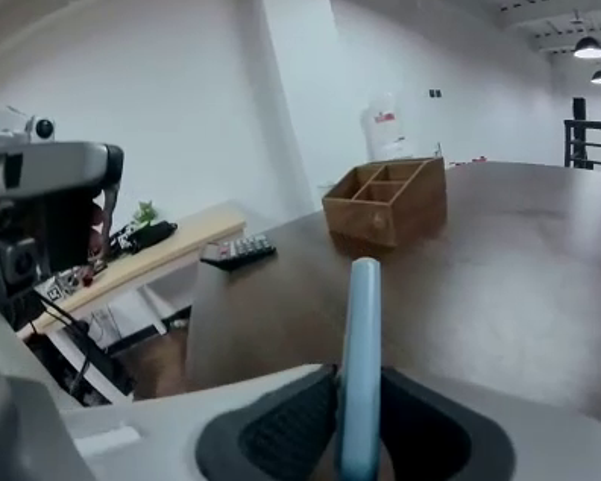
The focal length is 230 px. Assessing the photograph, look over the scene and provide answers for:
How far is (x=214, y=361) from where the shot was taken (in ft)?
0.76

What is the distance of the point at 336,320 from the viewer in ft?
0.75

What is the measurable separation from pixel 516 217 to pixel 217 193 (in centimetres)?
177.7

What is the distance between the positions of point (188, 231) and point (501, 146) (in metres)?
3.90

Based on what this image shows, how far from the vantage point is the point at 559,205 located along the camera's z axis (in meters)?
0.27

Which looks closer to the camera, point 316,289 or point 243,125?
point 316,289

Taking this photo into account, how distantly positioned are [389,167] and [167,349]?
6.083 ft

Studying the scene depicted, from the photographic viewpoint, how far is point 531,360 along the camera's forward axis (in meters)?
0.10

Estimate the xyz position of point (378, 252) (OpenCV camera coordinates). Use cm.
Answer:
(11.7, 1.8, 33.0)

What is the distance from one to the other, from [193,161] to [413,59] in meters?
2.30

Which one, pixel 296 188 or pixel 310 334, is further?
pixel 296 188

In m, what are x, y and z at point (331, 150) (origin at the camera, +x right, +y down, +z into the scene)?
(0.218, -0.684, 1.689)

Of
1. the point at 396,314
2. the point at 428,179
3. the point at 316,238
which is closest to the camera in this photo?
the point at 396,314

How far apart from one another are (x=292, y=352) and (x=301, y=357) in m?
0.01

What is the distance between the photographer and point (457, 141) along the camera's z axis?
7.290ft

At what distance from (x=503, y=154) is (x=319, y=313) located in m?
3.93

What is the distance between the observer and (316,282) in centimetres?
31.0

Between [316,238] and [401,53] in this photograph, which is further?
[401,53]

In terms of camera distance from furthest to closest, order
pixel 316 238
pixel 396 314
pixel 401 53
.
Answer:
pixel 401 53, pixel 316 238, pixel 396 314

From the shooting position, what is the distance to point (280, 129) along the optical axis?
1.73 metres

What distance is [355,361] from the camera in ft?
0.29

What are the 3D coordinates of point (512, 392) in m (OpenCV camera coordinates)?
(0.138, 0.103, 0.092)

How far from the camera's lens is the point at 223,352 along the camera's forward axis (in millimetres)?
242
